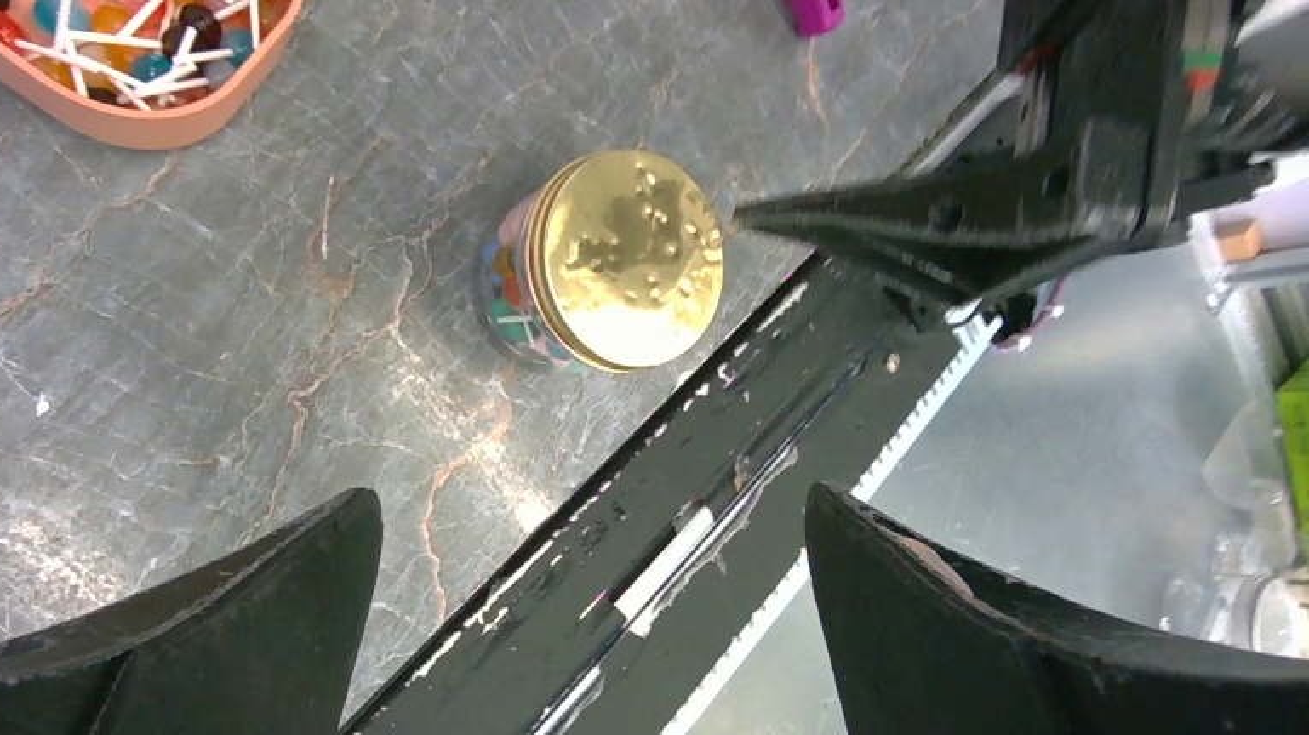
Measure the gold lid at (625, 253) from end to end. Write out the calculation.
True size ≈ 8.1 cm
Edge pixels: (611, 153), (642, 368)
Apparent size = √((642 - 611)² + (368 - 153)²) = 217 px
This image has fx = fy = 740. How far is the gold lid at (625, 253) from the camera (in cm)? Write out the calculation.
Distance from the camera = focal length · true size / apparent size = 740 · 8.1 / 217 = 27.6 cm
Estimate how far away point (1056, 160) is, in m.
0.158
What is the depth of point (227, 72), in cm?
26.0
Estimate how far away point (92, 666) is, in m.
0.067
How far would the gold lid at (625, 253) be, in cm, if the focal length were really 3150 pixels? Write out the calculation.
Distance from the camera = focal length · true size / apparent size = 3150 · 8.1 / 217 = 117.6 cm
